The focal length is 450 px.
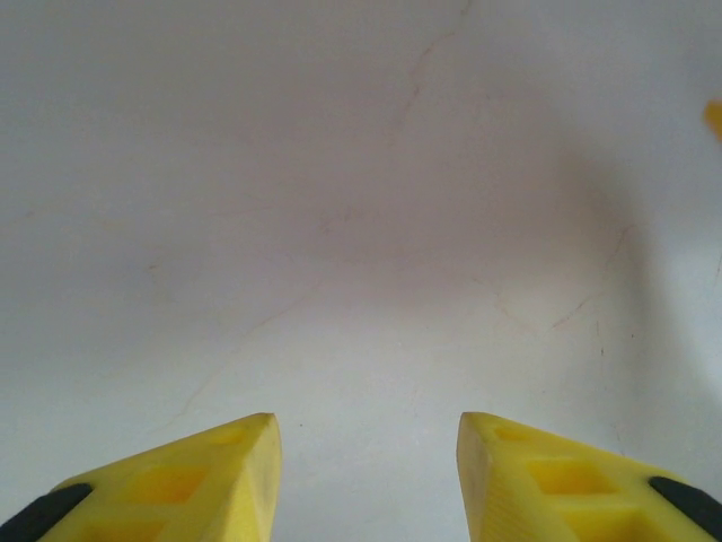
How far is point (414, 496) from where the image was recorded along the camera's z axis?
21.6cm

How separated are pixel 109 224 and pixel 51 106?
0.04 m

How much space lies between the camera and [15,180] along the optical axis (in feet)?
0.50

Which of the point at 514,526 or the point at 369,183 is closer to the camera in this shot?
the point at 514,526

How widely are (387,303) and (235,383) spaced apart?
76mm

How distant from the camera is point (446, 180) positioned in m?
0.22

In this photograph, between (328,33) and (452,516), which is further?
(452,516)

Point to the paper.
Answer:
(714, 119)

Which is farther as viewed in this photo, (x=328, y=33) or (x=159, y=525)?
(x=328, y=33)

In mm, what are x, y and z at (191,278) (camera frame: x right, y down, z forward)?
(-67, 3, 174)

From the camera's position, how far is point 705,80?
31.0 centimetres

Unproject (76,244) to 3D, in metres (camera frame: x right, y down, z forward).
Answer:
(-0.103, -0.009, 0.159)

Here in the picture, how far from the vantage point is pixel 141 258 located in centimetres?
16.7

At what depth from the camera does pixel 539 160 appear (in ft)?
0.81

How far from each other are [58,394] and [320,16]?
0.607 ft

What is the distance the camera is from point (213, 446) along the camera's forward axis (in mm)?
76

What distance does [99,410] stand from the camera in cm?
16.2

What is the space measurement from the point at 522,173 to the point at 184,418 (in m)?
0.20
